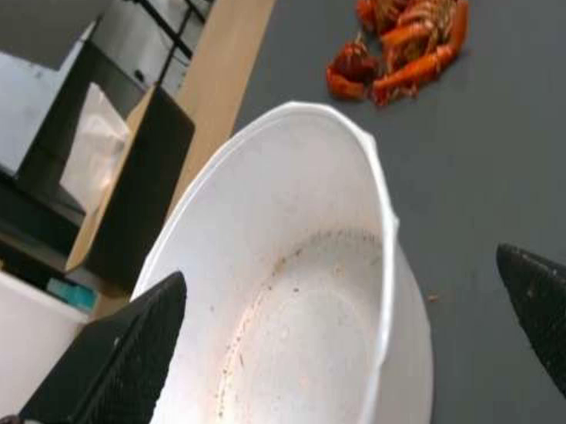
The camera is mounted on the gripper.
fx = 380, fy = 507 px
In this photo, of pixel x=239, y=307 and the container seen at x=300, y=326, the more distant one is pixel x=239, y=307.
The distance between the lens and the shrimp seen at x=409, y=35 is 30.2 cm.
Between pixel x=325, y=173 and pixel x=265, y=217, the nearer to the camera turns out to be pixel x=325, y=173.
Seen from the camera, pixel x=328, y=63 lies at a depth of 39.8 cm.
